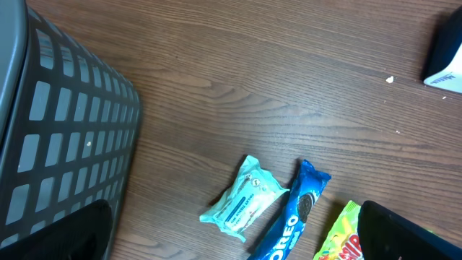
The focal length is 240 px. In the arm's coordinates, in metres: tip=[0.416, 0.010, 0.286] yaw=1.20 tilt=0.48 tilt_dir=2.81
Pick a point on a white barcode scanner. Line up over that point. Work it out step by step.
White barcode scanner: at (443, 74)
Where the gripper would land: (235, 154)
Error right in the picture ≈ 0.293 m
Error up in the picture ≈ 0.120 m
Picture right, in the arm's axes = (cos(yaw), sin(yaw)) = (cos(1.20), sin(1.20)) = (0.362, 0.932)
Picture up, in the arm's axes = (-sin(yaw), cos(yaw)) = (-0.932, 0.362)
Move = error right * picture right + error up * picture up = 0.293 * (0.362, 0.932) + 0.120 * (-0.932, 0.362) = (-0.006, 0.317) m
Goal = tip + move = (0.416, 0.010) + (-0.006, 0.317) = (0.410, 0.327) m
Length of the move = sqrt((-0.006)^2 + 0.317^2) = 0.317 m
Lined up before the move (within 0.02 m)? 0.317 >= 0.02, so no
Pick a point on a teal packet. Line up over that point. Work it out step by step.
Teal packet: at (255, 190)
Where the gripper would land: (235, 154)
Error right in the picture ≈ 0.033 m
Error up in the picture ≈ -0.051 m
Picture right, in the arm's axes = (cos(yaw), sin(yaw)) = (cos(1.20), sin(1.20)) = (0.362, 0.932)
Picture up, in the arm's axes = (-sin(yaw), cos(yaw)) = (-0.932, 0.362)
Move = error right * picture right + error up * picture up = 0.033 * (0.362, 0.932) + (-0.051) * (-0.932, 0.362) = (0.059, 0.012) m
Goal = tip + move = (0.416, 0.010) + (0.059, 0.012) = (0.475, 0.022) m
Length of the move = sqrt(0.059^2 + 0.012^2) = 0.060 m
Lined up before the move (within 0.02 m)? 0.060 >= 0.02, so no
